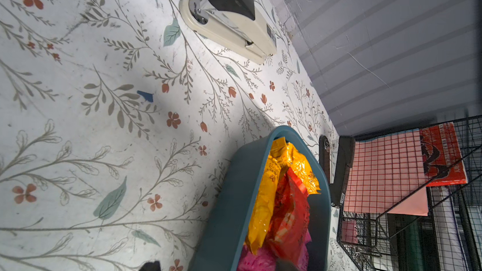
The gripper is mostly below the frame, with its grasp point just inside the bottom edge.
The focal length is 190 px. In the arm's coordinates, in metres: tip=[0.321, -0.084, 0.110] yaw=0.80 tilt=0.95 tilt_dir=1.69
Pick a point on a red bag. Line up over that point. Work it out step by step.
Red bag: at (289, 223)
Going straight down, the gripper lands at: (142, 243)
Error right in the picture ~ 0.113 m
Error up in the picture ~ 0.012 m
Picture right, in the arm's axes = (cos(yaw), sin(yaw)) = (cos(0.80), sin(0.80)) = (0.697, 0.717)
Picture up, in the arm's axes = (-sin(yaw), cos(yaw)) = (-0.717, 0.697)
Move = error right * picture right + error up * picture up = 0.113 * (0.697, 0.717) + 0.012 * (-0.717, 0.697) = (0.070, 0.089) m
Target = tip + move = (0.321, -0.084) + (0.070, 0.089) = (0.391, 0.005) m
Distance to move = sqrt(0.070**2 + 0.089**2) = 0.113 m
Lined up to begin with (within 0.02 m)? 0.113 >= 0.02, so no
